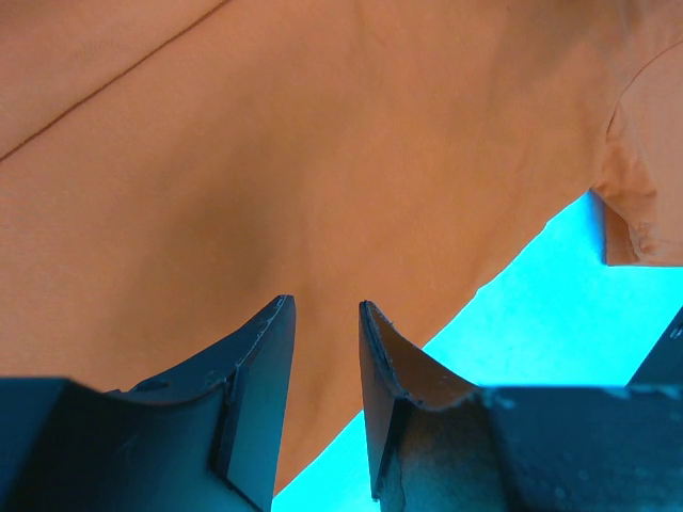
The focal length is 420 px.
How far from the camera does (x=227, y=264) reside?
7.91 inches

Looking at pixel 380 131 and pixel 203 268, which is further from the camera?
pixel 380 131

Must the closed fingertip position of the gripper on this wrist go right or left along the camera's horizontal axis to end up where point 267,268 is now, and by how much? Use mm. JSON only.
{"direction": "left", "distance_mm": 31}

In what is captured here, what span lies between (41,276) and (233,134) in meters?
0.10

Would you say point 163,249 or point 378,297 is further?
point 378,297

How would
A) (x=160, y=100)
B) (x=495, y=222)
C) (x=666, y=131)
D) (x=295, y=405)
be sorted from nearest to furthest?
1. (x=160, y=100)
2. (x=295, y=405)
3. (x=495, y=222)
4. (x=666, y=131)

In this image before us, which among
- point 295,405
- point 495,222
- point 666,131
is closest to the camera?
point 295,405

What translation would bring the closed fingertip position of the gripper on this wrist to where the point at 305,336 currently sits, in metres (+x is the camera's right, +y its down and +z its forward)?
(-0.013, 0.022, 0.070)

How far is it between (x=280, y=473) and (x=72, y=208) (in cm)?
16.3

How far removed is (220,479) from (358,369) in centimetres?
17.5

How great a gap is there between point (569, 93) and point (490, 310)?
0.488 ft

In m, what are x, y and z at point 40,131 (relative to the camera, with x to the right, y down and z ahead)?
(-0.120, -0.052, 0.166)

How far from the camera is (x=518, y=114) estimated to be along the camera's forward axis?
25.4 cm

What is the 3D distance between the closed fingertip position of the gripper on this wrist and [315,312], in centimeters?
7.2

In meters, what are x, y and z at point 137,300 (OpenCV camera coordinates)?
(-0.091, 0.018, 0.188)

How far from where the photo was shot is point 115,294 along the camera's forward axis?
7.26 inches

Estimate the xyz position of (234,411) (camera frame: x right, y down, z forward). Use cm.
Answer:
(-1.7, 2.5, 7.0)

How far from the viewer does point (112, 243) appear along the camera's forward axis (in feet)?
0.59

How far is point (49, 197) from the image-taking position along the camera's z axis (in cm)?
17.0

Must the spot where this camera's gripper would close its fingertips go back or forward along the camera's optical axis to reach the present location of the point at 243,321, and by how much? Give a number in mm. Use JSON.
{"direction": "forward", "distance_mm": 58}

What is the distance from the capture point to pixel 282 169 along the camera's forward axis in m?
0.20

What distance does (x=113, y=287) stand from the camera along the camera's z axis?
7.23 inches

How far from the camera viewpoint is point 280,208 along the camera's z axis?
20.7cm

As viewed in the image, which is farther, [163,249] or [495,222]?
[495,222]

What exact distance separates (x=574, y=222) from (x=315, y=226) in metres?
0.19

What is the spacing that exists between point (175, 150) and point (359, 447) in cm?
19.0

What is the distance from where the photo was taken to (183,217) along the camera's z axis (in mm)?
190
